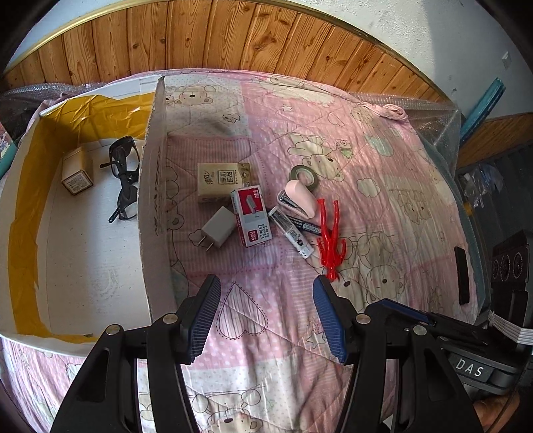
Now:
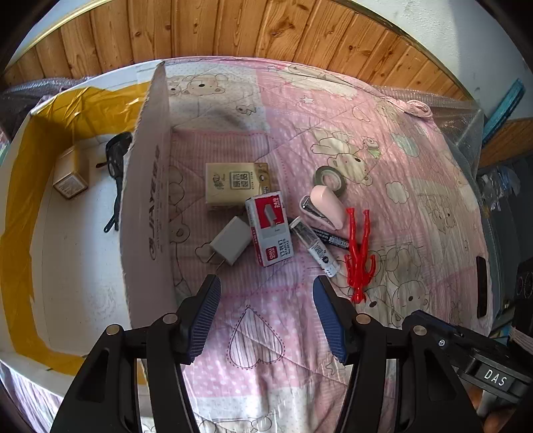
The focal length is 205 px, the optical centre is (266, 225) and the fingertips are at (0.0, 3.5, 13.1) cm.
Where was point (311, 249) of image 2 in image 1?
[287, 234]
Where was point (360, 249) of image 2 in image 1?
[331, 235]
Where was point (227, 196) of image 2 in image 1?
[215, 190]
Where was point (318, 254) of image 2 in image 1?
[293, 238]
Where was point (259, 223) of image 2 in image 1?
[241, 210]
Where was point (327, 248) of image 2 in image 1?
[301, 234]
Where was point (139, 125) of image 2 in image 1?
[149, 130]
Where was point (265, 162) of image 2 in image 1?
[247, 162]
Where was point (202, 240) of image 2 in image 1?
[194, 227]
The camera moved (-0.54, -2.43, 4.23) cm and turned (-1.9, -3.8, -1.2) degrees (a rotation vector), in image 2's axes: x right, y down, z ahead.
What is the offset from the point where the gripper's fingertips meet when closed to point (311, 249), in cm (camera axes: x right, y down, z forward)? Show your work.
In image 1: (287, 234)
Lens distortion: too large to triangulate
Estimated depth ~ 22.5 cm
Right of the camera ~ 5.1 cm
Down from the camera ~ 2.7 cm
From the fingertips = (right, down, depth) - fingertips = (5.1, 2.7, 22.5) - (0.0, 3.5, 13.1) = (5.1, -0.8, 9.4) cm
Would the fingertips close on that exact spot? no
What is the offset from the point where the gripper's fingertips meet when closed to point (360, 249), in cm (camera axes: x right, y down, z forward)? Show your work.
In image 1: (331, 235)
Lens distortion: too large to triangulate
Estimated depth ~ 23.6 cm
Right of the camera ~ 11.9 cm
Down from the camera ~ 3.0 cm
From the fingertips = (right, down, depth) - fingertips = (11.9, 3.0, 23.6) - (0.0, 3.5, 13.1) = (11.9, -0.5, 10.5) cm
Would the fingertips close on that exact spot? no
